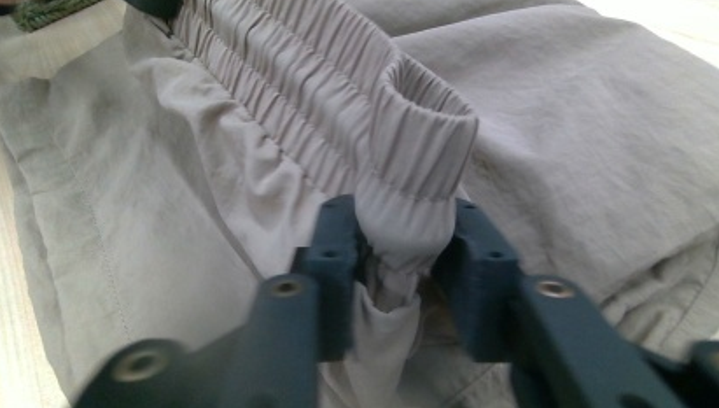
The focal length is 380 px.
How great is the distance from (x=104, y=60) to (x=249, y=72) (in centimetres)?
15.1

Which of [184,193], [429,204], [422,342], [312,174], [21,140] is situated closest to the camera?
[429,204]

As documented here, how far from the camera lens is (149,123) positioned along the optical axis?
207 millimetres

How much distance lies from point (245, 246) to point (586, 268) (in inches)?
4.70

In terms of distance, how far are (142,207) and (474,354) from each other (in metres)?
0.167

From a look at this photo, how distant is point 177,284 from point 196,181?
0.049 metres

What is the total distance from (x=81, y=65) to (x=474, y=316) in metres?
0.292

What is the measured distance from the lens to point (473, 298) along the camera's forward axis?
7.6cm

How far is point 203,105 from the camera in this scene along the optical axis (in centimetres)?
16.7

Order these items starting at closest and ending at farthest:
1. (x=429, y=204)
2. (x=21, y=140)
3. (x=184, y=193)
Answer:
1. (x=429, y=204)
2. (x=184, y=193)
3. (x=21, y=140)

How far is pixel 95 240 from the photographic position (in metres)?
0.175

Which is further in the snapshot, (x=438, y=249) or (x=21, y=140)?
(x=21, y=140)

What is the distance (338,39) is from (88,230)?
147 mm

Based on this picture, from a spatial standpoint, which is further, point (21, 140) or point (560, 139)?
point (21, 140)

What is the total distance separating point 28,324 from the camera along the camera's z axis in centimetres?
15.7

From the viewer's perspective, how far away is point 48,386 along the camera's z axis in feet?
0.467

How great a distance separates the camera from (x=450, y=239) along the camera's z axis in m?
0.084

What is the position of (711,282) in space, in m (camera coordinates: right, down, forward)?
(0.125, 0.028, 0.134)

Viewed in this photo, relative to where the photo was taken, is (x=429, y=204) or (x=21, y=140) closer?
(x=429, y=204)

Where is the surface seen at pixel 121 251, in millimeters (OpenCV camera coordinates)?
(-107, 21, 170)

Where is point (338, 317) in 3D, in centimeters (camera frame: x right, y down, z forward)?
(-0.4, 2.2, 7.4)

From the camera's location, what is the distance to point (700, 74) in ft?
0.444

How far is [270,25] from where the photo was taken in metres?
0.160
